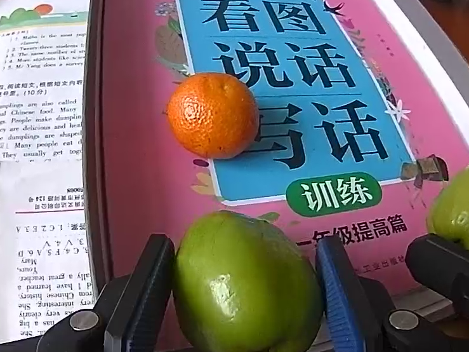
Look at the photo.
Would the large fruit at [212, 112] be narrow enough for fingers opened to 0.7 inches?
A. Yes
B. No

B.

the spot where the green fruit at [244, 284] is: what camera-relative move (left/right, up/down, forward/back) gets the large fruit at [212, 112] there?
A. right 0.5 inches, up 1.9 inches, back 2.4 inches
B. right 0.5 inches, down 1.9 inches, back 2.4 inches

B.

